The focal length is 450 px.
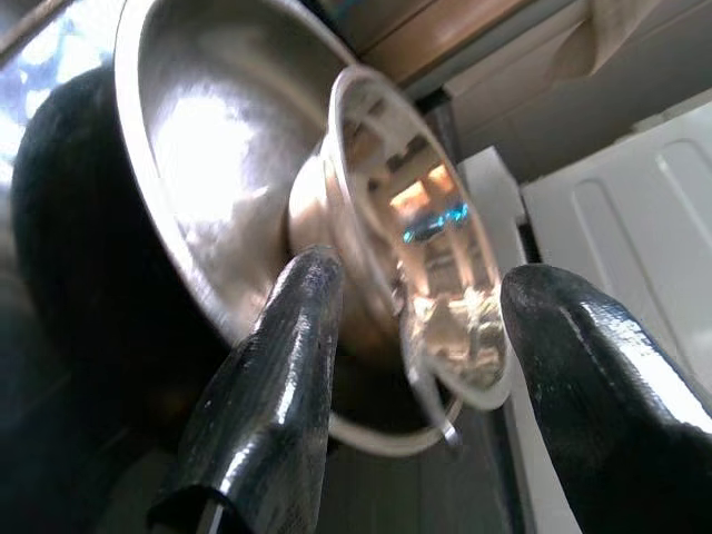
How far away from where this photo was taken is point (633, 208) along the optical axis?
16.70 inches

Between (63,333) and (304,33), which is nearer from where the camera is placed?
(63,333)

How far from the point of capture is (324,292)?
0.081 metres

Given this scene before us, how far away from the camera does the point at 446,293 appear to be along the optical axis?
8.88 inches

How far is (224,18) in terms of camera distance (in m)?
0.166

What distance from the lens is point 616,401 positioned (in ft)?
0.198

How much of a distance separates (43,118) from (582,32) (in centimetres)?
46.9

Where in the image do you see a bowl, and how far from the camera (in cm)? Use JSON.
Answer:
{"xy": [417, 267], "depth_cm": 23.0}

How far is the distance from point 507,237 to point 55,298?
46.8cm

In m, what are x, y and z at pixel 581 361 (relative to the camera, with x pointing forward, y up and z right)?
(0.068, -0.015, 0.035)

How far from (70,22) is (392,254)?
156 mm

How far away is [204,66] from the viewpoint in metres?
0.164

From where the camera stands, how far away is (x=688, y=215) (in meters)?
0.389

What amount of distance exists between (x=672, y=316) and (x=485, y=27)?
0.896 ft

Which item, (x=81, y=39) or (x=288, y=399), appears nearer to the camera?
(x=288, y=399)

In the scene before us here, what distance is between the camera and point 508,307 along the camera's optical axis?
9.0 centimetres

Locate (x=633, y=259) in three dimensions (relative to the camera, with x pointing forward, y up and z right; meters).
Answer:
(0.400, 0.002, 0.254)

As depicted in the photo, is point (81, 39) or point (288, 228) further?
point (288, 228)
